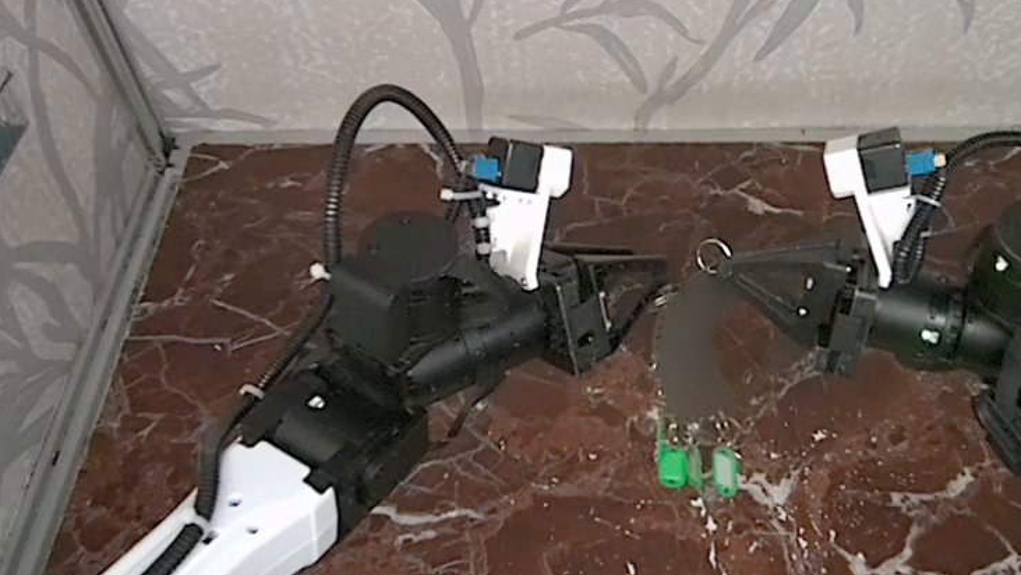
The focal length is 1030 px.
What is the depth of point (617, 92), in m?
1.24
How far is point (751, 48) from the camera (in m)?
1.20
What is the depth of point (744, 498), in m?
0.95
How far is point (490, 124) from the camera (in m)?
1.28
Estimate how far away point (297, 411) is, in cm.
56.4
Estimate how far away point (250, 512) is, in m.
0.51
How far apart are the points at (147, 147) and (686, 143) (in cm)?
65.7
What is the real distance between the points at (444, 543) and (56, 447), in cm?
42.8
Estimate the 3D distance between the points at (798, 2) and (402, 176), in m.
0.50
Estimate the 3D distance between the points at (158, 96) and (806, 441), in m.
0.85
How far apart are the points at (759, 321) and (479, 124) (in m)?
0.68
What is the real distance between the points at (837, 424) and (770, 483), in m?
0.10
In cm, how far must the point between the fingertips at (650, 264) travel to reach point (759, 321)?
8.6
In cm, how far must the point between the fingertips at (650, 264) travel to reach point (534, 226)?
10.8
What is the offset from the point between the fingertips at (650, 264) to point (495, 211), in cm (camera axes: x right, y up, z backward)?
-10.0, 3.6, 7.2
